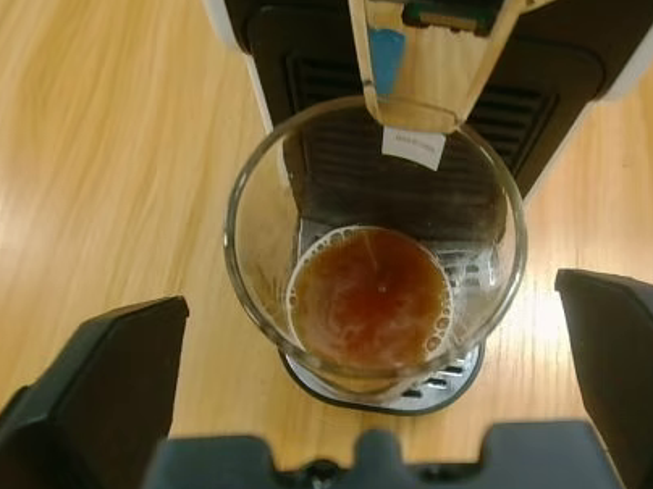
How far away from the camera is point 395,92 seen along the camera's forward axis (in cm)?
9.2

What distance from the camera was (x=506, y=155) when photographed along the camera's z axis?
14.6cm

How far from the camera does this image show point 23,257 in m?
0.241

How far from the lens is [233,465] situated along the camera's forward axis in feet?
0.173

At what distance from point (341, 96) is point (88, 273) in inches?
6.30

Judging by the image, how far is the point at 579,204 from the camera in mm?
236

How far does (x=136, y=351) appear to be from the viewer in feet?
0.316

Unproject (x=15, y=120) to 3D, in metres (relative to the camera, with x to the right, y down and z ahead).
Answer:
(-0.157, -0.061, 0.274)

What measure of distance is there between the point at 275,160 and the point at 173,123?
0.155 meters

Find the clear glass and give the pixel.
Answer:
[375, 244]

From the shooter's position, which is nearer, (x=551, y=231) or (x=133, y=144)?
(x=551, y=231)

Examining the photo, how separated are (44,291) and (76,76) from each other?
119 millimetres

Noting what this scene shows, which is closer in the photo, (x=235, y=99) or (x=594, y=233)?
(x=594, y=233)

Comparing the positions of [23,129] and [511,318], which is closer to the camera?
[511,318]

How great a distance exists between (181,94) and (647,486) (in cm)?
26.7

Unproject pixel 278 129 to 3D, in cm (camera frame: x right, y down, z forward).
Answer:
(-1.1, -2.7, 12.5)

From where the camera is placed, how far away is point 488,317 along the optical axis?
112mm

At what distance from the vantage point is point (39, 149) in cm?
26.5
